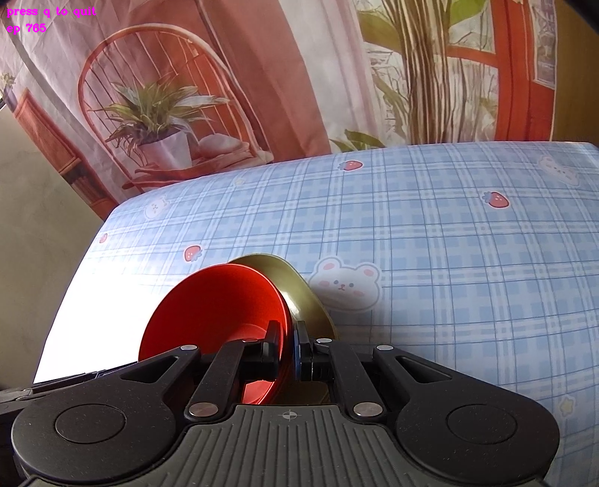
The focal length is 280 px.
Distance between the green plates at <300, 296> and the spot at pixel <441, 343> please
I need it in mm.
118
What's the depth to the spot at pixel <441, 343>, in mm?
185
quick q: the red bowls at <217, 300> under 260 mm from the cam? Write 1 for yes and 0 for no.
1
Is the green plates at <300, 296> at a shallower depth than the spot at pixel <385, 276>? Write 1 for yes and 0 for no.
1
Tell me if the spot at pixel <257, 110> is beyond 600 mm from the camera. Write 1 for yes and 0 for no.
0
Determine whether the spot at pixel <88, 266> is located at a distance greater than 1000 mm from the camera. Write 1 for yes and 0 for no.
0
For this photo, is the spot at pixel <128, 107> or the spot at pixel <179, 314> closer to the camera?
spot at pixel <179, 314>
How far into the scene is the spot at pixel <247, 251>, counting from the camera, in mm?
310
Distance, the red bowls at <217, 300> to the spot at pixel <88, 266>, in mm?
408
